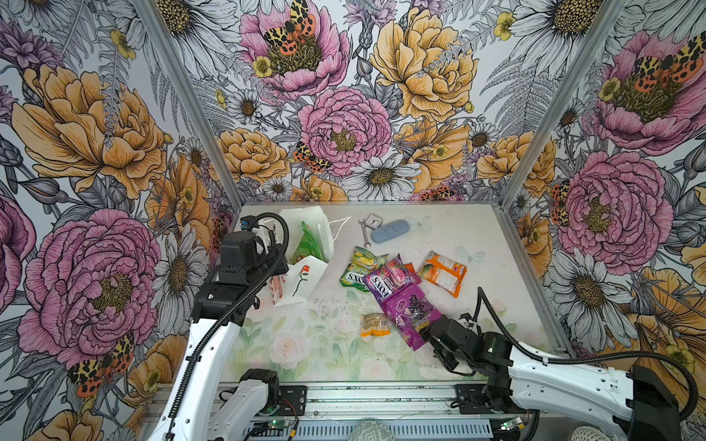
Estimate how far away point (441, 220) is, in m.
1.184
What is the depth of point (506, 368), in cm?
54.8
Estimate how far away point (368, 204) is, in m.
1.262
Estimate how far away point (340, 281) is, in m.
0.979
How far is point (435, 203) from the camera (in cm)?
128.8
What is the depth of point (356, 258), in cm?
100.9
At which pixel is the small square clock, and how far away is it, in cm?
(374, 222), 114.0 cm
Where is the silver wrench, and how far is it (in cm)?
(362, 222), 115.6 cm
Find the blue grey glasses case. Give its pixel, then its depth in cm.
(390, 231), 110.3 cm
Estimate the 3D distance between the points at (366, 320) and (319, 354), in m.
0.172
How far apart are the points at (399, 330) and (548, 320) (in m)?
0.516
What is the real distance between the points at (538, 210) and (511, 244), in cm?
16.3
